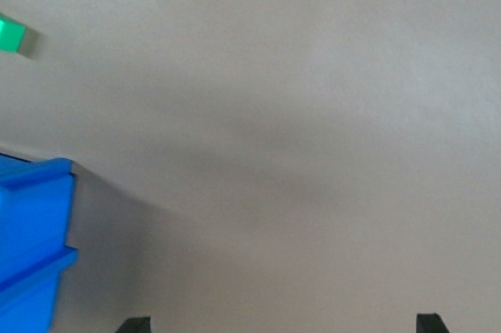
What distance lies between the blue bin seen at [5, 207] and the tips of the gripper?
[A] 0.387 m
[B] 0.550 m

A

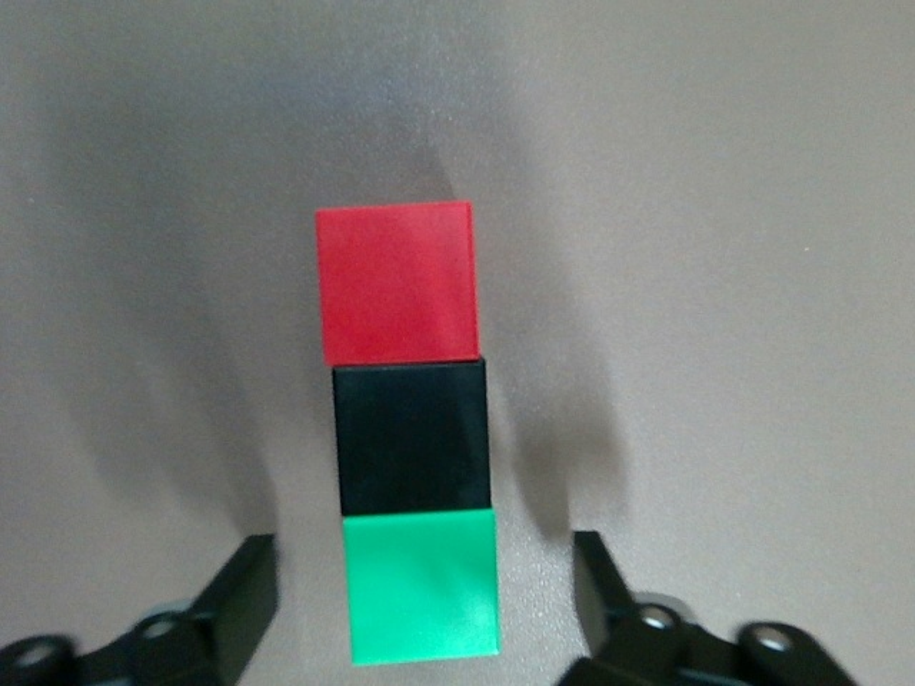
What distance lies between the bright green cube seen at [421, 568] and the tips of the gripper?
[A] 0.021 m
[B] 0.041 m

B

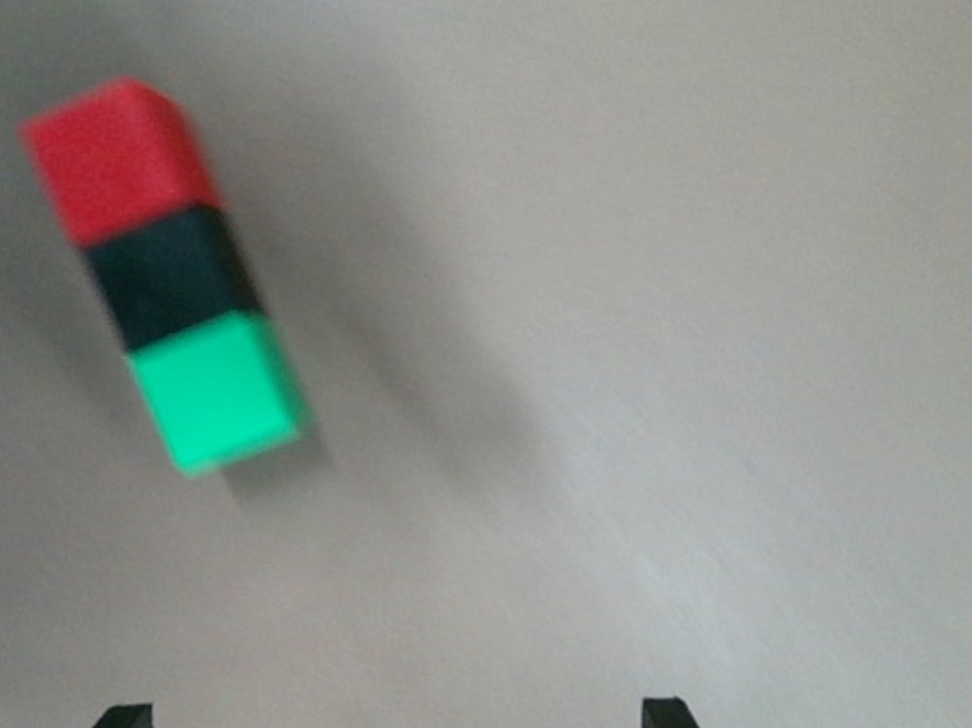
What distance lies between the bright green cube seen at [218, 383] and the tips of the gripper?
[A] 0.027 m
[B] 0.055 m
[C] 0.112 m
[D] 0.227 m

C

